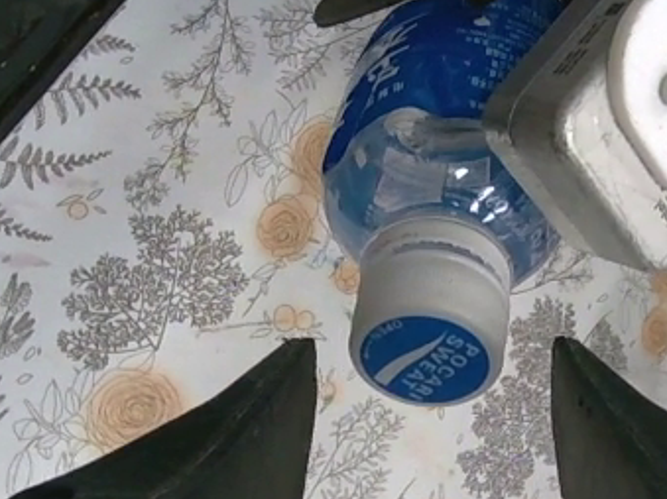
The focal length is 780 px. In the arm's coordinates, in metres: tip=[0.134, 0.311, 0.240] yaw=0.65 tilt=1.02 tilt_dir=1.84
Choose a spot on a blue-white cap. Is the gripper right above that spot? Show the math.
Blue-white cap: pixel (429, 336)
Spot straight below the gripper: (432, 357)
Gap right in the picture ≈ -0.006 m
Gap up in the picture ≈ 0.004 m
Picture right, in the arm's axes = (cos(yaw), sin(yaw)) = (cos(0.65), sin(0.65)) = (0.796, 0.605)
Picture up, in the arm's axes = (-sin(yaw), cos(yaw)) = (-0.605, 0.796)
Move = gap right × picture right + gap up × picture up = -0.006 × (0.796, 0.605) + 0.004 × (-0.605, 0.796) = (-0.007, 0.000) m
Target = tip + move = (0.134, 0.311) + (-0.007, 0.000) = (0.127, 0.311) m
Distance to move = √((-0.007)² + 0.000²) = 0.007 m
Lined up (within 0.02 m)? 0.007 < 0.02, so yes
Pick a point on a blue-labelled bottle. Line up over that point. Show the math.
Blue-labelled bottle: pixel (435, 112)
Spot straight below the gripper: (432, 357)
Gap right in the picture ≈ 0.007 m
Gap up in the picture ≈ 0.050 m
Picture right, in the arm's axes = (cos(yaw), sin(yaw)) = (cos(0.65), sin(0.65)) = (0.796, 0.605)
Picture up, in the arm's axes = (-sin(yaw), cos(yaw)) = (-0.605, 0.796)
Move = gap right × picture right + gap up × picture up = 0.007 × (0.796, 0.605) + 0.050 × (-0.605, 0.796) = (-0.025, 0.044) m
Target = tip + move = (0.134, 0.311) + (-0.025, 0.044) = (0.109, 0.355) m
Distance to move = √((-0.025)² + 0.044²) = 0.051 m
Lined up before moving (within 0.02 m)? 0.051 ≥ 0.02, so no
